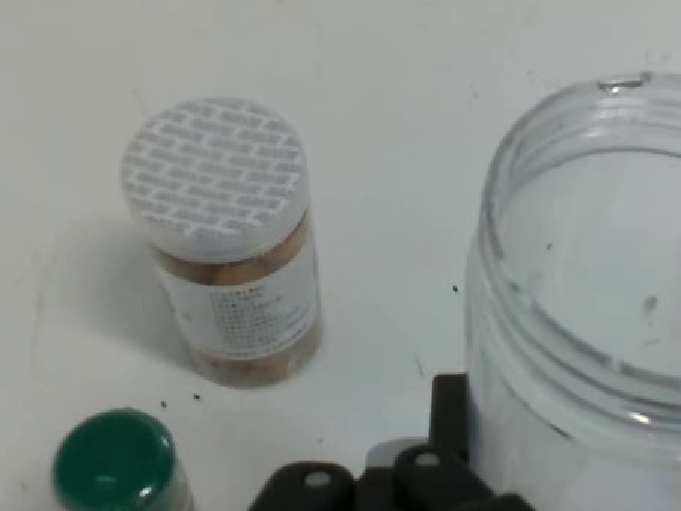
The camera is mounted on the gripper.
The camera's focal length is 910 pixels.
Measured point to point, the small green-capped spice bottle at x=121, y=487 and the white cap at x=211, y=171 are 11 cm apart.
The white cap is roughly 6 cm across.
From the camera's viewpoint, the closer of the white cap and the small green-capped spice bottle is the small green-capped spice bottle.
